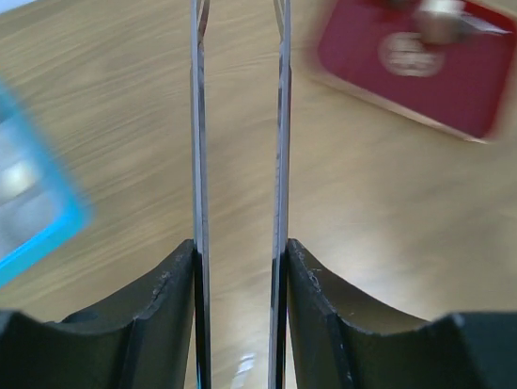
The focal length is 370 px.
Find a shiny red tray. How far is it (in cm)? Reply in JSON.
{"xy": [451, 88], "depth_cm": 42.1}
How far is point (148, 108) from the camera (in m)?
0.41
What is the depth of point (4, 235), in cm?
35.8
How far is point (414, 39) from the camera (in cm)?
42.5
